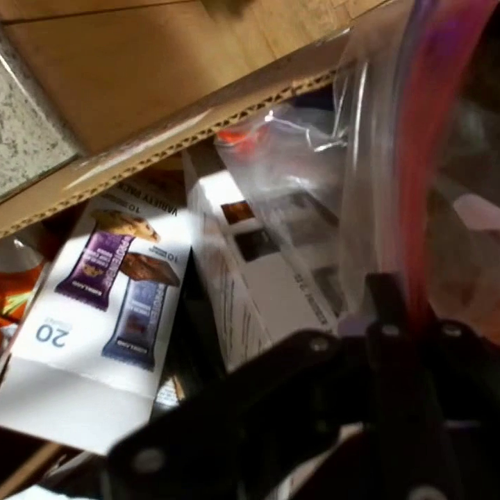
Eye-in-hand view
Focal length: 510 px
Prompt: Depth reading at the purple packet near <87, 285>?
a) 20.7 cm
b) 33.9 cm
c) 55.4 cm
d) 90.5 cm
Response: b)

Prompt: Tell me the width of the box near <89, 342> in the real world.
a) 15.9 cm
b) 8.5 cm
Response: b)

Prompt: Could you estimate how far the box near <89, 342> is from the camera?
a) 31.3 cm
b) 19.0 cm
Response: a)

